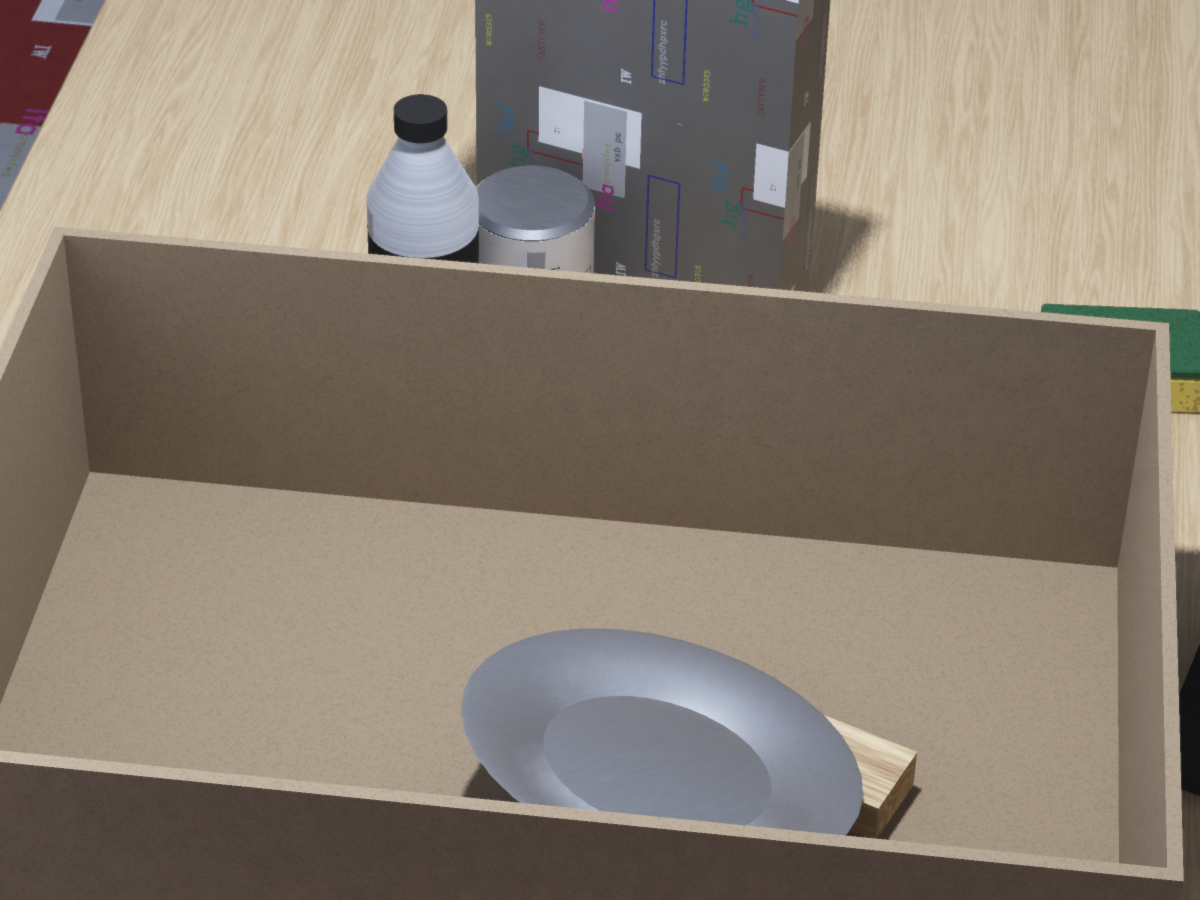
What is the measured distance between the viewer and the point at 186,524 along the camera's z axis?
5.869 feet

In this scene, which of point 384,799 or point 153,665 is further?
point 153,665

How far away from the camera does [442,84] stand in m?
2.147

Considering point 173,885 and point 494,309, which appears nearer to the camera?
point 173,885

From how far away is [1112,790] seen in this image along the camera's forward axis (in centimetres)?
164.0

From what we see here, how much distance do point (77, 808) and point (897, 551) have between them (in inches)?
21.58

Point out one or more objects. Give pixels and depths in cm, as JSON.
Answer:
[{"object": "plate", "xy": [657, 733], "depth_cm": 161.0}]

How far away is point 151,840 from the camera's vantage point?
4.690 ft

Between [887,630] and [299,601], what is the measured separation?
32.2cm

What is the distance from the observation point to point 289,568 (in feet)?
5.780

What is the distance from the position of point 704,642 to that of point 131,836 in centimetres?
40.2

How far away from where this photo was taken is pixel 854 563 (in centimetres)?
177.3

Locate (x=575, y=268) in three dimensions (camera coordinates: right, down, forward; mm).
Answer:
(-14, -106, 1855)

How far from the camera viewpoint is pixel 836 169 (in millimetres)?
2077

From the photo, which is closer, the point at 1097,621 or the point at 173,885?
the point at 173,885

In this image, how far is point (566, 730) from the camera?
1.593m

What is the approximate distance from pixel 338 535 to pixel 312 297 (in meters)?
0.145

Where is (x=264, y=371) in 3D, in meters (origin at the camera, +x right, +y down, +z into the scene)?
(-0.186, -0.043, 1.760)
